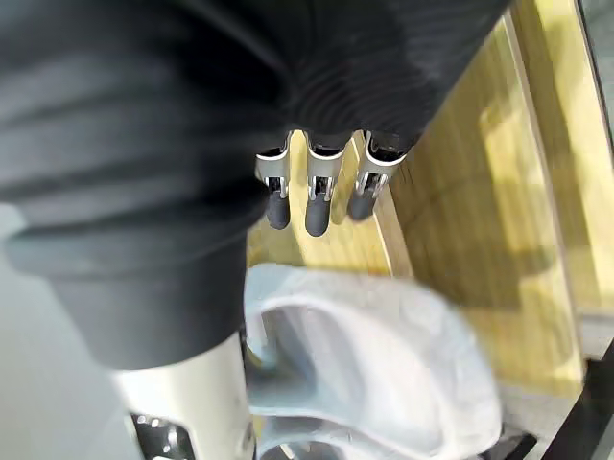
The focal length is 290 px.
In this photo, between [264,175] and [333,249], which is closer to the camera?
[264,175]

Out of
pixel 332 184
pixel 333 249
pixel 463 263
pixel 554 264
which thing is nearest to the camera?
pixel 332 184

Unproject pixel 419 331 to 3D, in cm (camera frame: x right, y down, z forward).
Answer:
(5.6, 4.2, 13.5)

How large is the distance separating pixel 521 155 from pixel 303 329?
22.0cm

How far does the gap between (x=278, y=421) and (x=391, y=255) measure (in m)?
0.151

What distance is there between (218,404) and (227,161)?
0.052m

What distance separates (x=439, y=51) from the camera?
54 millimetres

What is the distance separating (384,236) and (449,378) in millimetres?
70

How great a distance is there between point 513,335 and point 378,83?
30.8 cm

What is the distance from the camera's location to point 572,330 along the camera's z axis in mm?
240

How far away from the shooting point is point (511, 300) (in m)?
0.268

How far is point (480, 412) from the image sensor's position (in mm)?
123

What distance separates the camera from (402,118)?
0.242ft

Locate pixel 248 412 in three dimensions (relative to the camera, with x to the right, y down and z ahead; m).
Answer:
(-0.013, 0.045, 0.077)

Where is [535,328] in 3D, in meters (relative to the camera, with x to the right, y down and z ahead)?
(0.213, 0.078, 0.259)

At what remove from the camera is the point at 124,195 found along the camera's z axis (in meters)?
0.043

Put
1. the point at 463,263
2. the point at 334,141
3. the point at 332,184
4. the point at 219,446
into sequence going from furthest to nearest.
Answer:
the point at 463,263
the point at 332,184
the point at 334,141
the point at 219,446

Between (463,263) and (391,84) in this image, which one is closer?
(391,84)

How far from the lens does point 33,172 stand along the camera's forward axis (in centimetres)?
4.1

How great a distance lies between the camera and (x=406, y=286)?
14.9 cm

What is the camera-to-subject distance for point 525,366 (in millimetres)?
272

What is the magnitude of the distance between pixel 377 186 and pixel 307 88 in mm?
81

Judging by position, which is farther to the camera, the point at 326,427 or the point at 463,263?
the point at 463,263
